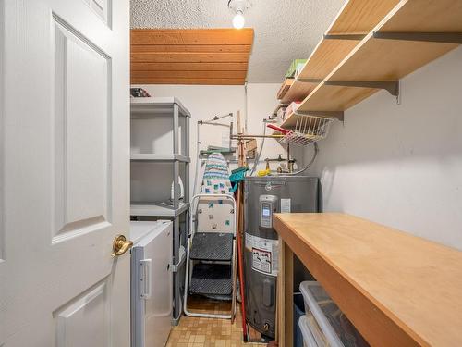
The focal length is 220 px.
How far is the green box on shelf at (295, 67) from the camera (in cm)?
156.7
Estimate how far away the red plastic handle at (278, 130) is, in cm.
182.9
